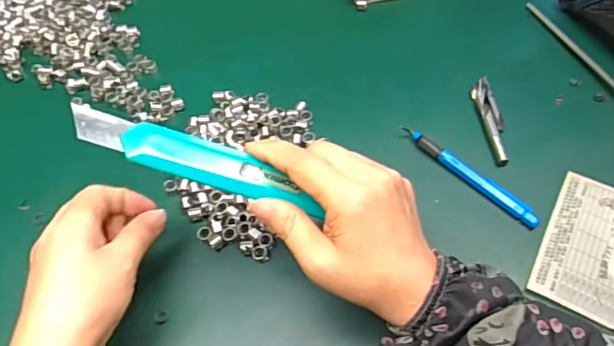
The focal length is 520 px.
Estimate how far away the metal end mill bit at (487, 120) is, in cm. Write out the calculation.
Edges: (476, 82), (507, 163)
Actual size parallel to the image plane ≈ 7.2 cm
Size in pixels = sqrt((507 - 476)^2 + (163 - 82)^2) = 87 px
Distance = focal length * actual size / size in pixels = 520 * 7.2 / 87 = 43.0 cm
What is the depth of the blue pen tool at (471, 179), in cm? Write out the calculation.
Edges: (403, 128), (538, 224)
Actual size parallel to the image plane ≈ 12.6 cm
Size in pixels = sqrt((538 - 403)^2 + (224 - 128)^2) = 166 px
Distance = focal length * actual size / size in pixels = 520 * 12.6 / 166 = 39.5 cm
